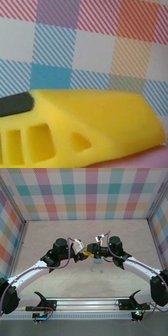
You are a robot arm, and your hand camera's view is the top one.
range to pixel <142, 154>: 2.9 inches
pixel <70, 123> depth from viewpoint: 3.0 inches
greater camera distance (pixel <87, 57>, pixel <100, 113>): pixel <87, 57>
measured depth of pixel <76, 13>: 26.1 inches
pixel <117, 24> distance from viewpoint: 26.5 inches
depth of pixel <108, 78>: 27.4 inches
